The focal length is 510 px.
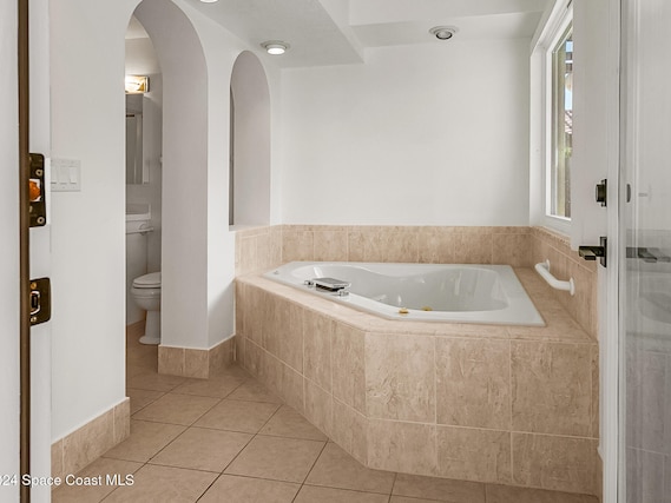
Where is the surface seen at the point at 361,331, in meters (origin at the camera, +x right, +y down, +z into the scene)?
(0.10, 0.31, 1.94)

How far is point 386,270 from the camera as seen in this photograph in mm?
3549

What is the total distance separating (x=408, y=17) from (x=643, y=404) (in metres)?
2.86

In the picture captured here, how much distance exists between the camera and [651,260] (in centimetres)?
99

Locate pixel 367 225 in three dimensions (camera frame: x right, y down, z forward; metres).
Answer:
(0.24, -0.20, 3.84)

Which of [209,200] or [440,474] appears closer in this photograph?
[440,474]

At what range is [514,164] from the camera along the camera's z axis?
3563 mm

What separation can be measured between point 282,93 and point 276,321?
2.05m

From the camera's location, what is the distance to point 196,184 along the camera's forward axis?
2911 millimetres

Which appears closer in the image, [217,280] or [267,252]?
[217,280]

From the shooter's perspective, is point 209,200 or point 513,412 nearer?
point 513,412

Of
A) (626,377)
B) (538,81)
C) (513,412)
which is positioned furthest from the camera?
(538,81)

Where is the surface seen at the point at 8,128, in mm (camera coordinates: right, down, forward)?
(-327, -123, 519)

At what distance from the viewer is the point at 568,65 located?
275 cm

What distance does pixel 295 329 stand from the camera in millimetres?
2478

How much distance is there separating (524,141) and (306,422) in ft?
8.05

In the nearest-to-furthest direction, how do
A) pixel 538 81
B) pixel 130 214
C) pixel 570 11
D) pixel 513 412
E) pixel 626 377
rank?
pixel 626 377 → pixel 513 412 → pixel 570 11 → pixel 538 81 → pixel 130 214

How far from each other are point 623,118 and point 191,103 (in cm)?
233

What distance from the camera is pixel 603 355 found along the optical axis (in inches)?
55.9

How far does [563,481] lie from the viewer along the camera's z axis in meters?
1.74

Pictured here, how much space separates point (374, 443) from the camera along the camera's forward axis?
1912 millimetres

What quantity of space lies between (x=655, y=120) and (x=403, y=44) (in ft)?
9.87

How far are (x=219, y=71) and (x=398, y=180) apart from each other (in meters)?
1.48
